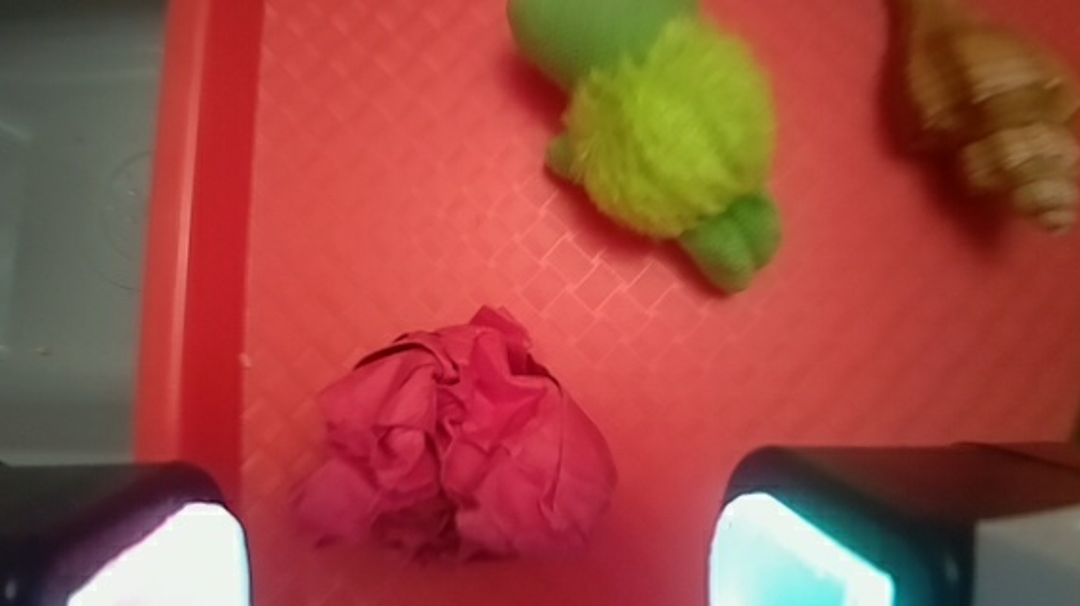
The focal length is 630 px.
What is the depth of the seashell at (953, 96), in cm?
12.8
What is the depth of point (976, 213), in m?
0.139
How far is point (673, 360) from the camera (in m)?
0.138
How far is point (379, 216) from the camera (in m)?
0.147
